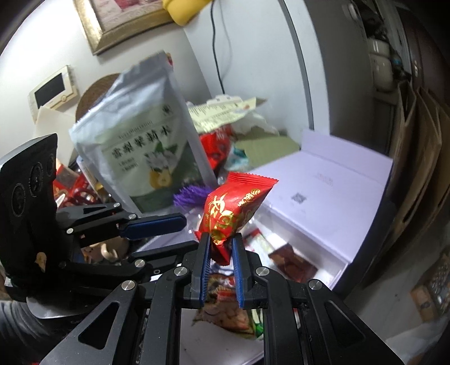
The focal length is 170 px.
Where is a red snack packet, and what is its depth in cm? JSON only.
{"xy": [233, 203], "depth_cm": 11.3}
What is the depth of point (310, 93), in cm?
27.8
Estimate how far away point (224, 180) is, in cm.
33.9
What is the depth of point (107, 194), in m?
0.354
